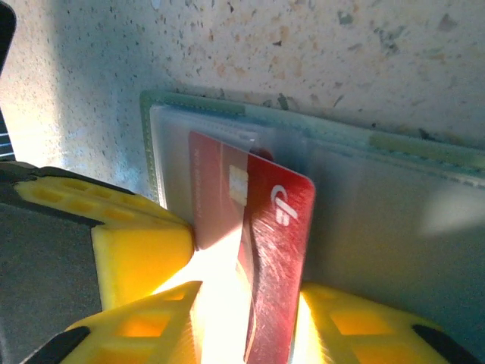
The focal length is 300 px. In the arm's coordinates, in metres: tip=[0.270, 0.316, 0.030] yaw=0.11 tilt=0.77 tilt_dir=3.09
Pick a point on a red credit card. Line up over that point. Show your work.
Red credit card: at (253, 205)
Going straight down, the gripper lands at: (258, 288)
Gap right in the image: about -0.002 m
Gap up in the image: about 0.028 m
Image right, in the arm's axes = (cos(yaw), sin(yaw)) = (cos(0.11), sin(0.11)) = (0.994, 0.110)
Image up, in the arm's axes = (-sin(yaw), cos(yaw)) = (-0.110, 0.994)
Move = gap right * image right + gap up * image up = -0.002 * (0.994, 0.110) + 0.028 * (-0.110, 0.994) = (-0.005, 0.028) m
Goal = tip + move = (0.270, 0.316) + (-0.005, 0.028) = (0.265, 0.344) m
Length of the move = sqrt((-0.005)^2 + 0.028^2) = 0.028 m
Lined up already (within 0.02 m)? 0.028 >= 0.02, so no
